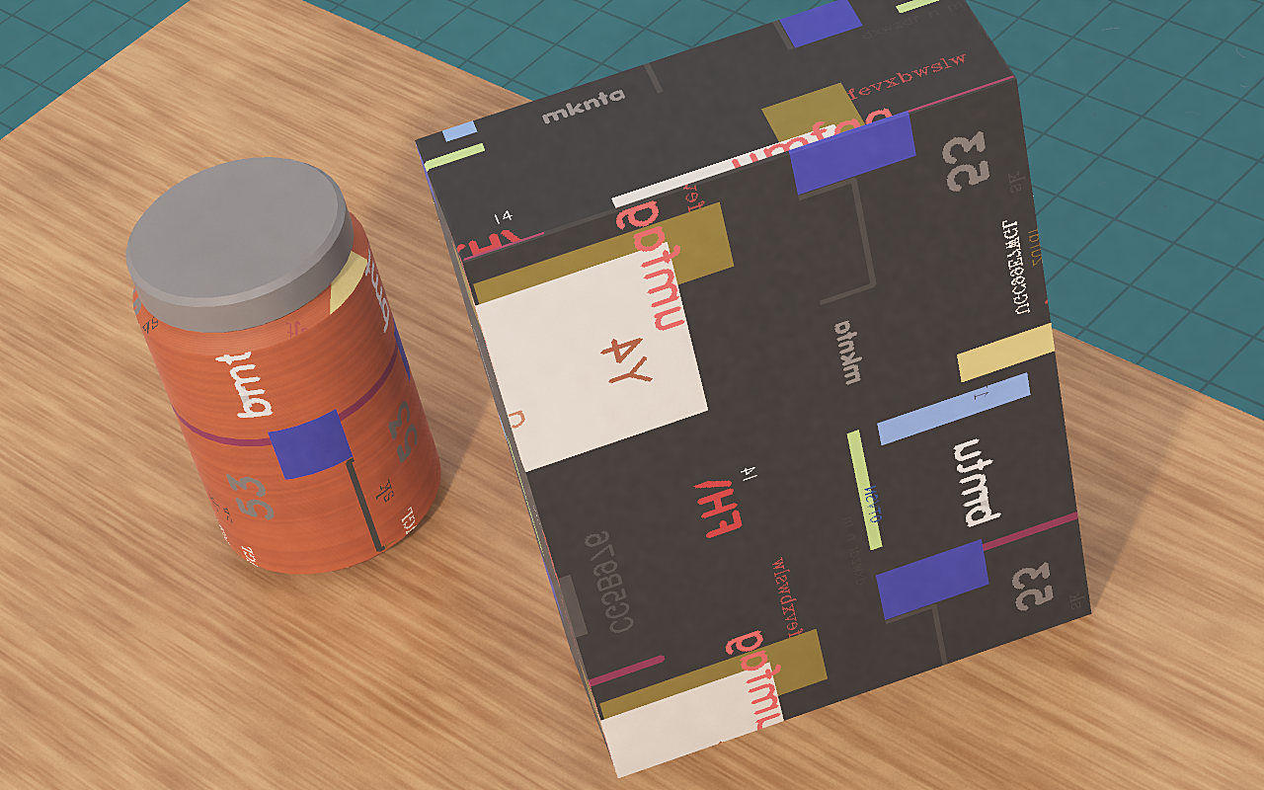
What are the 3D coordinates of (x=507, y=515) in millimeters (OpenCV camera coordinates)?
(-43, 41, 1094)

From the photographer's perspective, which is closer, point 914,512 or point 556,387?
point 556,387

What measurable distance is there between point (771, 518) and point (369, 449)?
172 mm

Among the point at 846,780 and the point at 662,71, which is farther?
the point at 846,780

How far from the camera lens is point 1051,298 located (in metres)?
2.452

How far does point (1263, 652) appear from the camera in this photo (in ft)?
3.233

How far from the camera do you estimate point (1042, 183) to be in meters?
2.554

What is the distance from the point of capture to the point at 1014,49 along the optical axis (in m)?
2.686

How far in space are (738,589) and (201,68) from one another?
0.463 meters

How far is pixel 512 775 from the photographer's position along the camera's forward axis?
100.8 cm

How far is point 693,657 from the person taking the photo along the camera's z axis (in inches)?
38.29

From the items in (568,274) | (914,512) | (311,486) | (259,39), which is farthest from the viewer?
(259,39)

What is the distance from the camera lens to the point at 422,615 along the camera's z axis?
3.501 feet

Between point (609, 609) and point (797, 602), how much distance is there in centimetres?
6.0

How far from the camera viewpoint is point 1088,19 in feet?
8.847

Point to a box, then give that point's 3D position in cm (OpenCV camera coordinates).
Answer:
[772,365], at (4.0, -0.8, 90.7)

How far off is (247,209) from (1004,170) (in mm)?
273

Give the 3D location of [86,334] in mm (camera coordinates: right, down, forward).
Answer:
(-207, -23, 1211)
